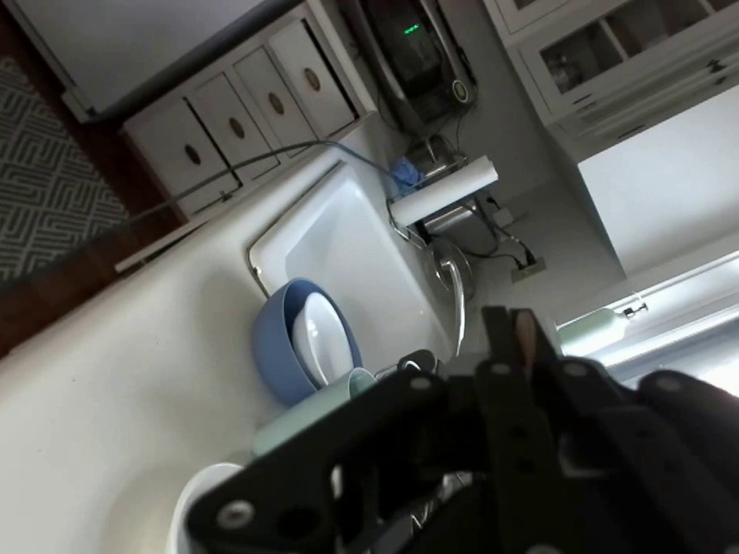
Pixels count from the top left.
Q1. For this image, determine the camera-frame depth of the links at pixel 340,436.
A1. about 0.10 m

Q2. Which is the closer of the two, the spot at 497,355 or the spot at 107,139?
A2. the spot at 497,355

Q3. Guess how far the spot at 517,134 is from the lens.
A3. about 2.25 m

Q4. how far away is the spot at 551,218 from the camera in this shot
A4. about 1.93 m

